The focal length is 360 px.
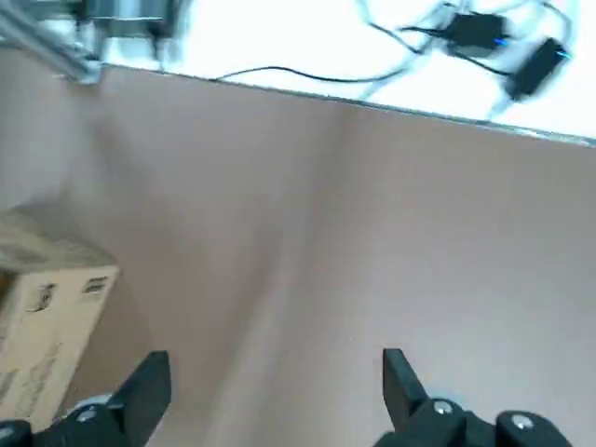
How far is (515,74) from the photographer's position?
1.829 feet

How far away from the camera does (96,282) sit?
1.847ft

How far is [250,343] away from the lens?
577mm

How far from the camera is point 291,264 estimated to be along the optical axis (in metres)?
0.58

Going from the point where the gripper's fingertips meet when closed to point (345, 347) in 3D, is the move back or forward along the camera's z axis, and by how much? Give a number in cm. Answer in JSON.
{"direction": "forward", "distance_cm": 40.9}

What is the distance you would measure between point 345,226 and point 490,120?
0.28m

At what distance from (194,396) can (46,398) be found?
8.94 inches

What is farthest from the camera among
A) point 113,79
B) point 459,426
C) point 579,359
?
point 113,79

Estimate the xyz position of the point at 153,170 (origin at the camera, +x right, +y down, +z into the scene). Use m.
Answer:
(-0.247, -0.092, 0.607)

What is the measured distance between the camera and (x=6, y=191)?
626 mm

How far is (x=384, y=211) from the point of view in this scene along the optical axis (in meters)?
0.57

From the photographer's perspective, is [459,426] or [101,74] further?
[101,74]

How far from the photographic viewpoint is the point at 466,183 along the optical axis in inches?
22.19

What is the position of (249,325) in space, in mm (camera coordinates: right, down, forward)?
(-81, 161, 579)

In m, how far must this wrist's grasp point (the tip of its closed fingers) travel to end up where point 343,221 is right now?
0.43

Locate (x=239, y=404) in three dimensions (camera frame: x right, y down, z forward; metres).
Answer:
(-0.095, 0.287, 0.573)

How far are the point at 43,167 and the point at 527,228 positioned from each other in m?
0.81

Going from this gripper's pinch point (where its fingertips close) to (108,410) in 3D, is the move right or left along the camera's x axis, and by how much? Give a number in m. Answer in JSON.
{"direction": "left", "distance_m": 0.045}

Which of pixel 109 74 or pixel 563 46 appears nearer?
pixel 563 46

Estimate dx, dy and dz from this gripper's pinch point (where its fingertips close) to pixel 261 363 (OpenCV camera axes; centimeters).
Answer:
(-5.2, 16.7, 41.9)

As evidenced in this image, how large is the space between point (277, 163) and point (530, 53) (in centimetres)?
43.1

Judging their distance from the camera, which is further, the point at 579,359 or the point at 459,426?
the point at 579,359

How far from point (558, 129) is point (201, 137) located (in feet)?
1.87

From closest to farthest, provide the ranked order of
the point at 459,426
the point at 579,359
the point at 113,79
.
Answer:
the point at 459,426
the point at 579,359
the point at 113,79

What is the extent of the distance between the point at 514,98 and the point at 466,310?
342 mm

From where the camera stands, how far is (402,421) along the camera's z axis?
0.11 metres

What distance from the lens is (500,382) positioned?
543 mm
